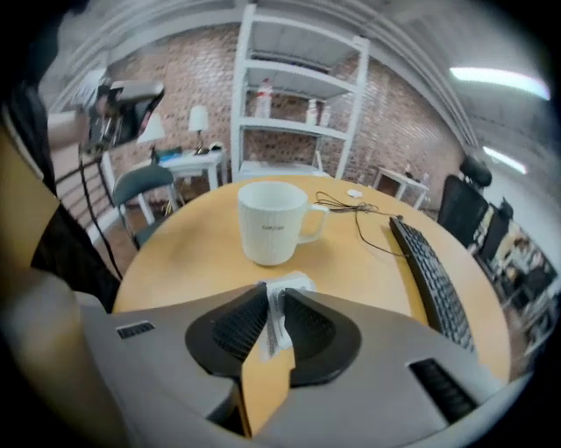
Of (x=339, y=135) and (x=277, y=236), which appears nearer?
(x=277, y=236)

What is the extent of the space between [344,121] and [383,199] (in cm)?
153.9

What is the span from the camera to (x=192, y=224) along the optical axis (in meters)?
0.23

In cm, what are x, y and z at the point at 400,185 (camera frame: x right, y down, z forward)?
(228.9, -71.5, 198.8)

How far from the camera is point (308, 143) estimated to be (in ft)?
4.87

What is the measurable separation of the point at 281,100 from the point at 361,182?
1.64 metres

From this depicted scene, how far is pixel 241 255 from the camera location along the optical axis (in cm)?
18.9

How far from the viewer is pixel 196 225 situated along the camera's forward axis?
234 mm

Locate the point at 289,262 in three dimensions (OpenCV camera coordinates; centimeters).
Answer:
(1.3, 5.7, 18.7)

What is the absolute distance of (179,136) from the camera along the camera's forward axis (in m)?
1.19

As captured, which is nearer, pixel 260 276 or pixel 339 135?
pixel 260 276

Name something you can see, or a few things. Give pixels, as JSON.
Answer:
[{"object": "small packet", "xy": [291, 284]}, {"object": "cup", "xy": [273, 220]}]

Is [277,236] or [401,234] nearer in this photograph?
[277,236]

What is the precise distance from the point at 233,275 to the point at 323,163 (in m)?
1.85

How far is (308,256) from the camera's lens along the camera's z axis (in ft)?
0.65

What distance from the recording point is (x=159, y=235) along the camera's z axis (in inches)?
7.82

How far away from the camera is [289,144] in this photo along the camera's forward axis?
1.46m

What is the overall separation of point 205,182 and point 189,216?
1.72 m
